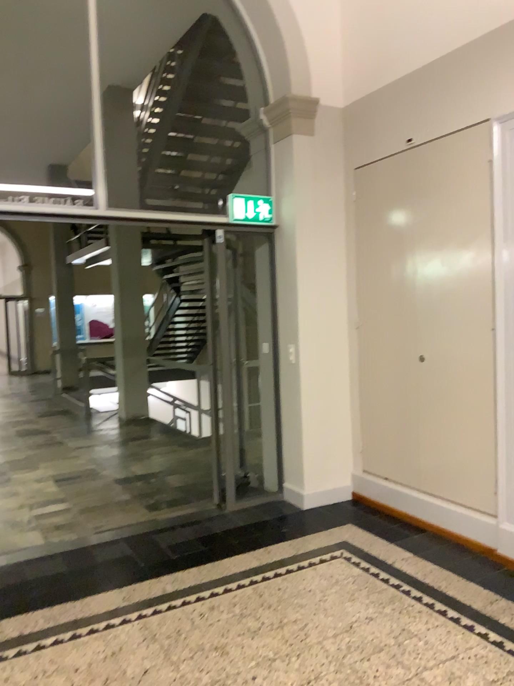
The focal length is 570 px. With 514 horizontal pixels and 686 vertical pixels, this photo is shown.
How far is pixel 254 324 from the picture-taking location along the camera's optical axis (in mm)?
4664

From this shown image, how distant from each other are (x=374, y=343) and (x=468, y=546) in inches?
58.3

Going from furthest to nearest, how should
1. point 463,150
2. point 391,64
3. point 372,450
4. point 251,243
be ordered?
1. point 251,243
2. point 372,450
3. point 391,64
4. point 463,150

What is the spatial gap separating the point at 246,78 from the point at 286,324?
6.65 feet

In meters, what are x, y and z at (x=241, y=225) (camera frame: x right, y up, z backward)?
(-0.11, 0.82, -4.21)

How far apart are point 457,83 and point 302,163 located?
1.18 meters

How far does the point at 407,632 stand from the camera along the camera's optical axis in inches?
102

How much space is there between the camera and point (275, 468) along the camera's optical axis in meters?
4.64

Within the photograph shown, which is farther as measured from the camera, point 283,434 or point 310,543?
point 283,434

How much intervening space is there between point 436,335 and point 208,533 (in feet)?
6.56

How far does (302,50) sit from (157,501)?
3614 millimetres

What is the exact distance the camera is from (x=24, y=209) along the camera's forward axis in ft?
11.9

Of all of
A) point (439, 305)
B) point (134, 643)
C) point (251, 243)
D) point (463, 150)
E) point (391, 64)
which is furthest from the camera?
point (251, 243)

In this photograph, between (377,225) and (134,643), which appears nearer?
(134,643)

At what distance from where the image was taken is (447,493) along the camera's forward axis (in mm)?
3600

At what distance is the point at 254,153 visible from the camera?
181 inches

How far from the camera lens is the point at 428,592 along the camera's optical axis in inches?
115

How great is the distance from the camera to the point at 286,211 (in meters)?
4.21

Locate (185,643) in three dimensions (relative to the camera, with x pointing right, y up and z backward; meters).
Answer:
(-0.32, -1.38, -2.56)

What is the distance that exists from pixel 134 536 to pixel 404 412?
2.02 metres

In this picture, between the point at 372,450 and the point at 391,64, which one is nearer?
the point at 391,64

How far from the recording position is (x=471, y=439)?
3400mm

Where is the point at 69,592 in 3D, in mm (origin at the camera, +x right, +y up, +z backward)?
(-1006, -1385, -3072)
